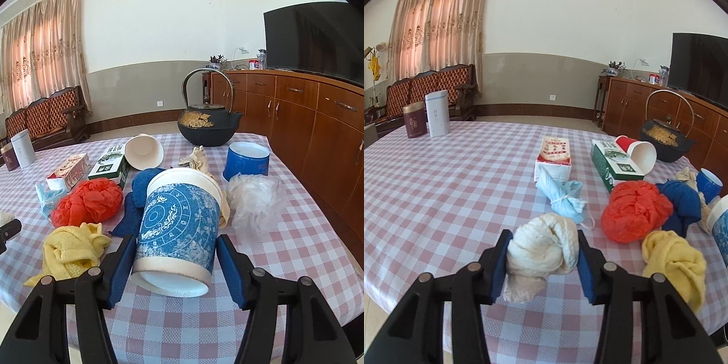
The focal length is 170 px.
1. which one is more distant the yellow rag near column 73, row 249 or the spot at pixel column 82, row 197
spot at pixel column 82, row 197
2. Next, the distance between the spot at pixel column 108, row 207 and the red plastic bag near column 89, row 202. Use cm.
2.5
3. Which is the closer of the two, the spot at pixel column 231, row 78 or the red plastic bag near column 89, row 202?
red plastic bag near column 89, row 202
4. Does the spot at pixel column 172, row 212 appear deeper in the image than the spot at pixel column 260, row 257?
No.
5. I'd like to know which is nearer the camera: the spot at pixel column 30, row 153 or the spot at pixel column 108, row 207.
spot at pixel column 108, row 207
